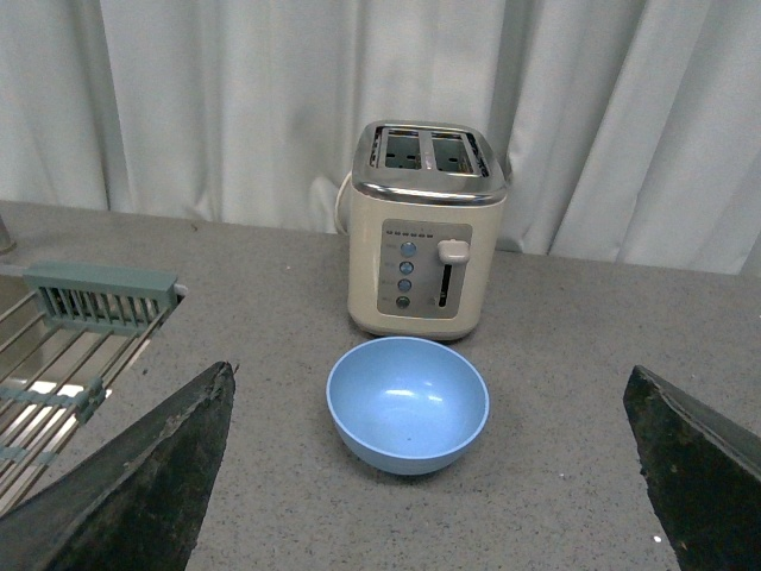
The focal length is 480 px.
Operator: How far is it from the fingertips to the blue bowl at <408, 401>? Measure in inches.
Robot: 14.2 in
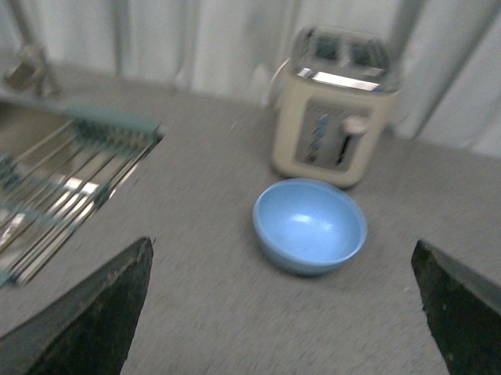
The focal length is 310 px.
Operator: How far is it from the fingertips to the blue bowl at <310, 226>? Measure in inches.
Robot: 13.6 in
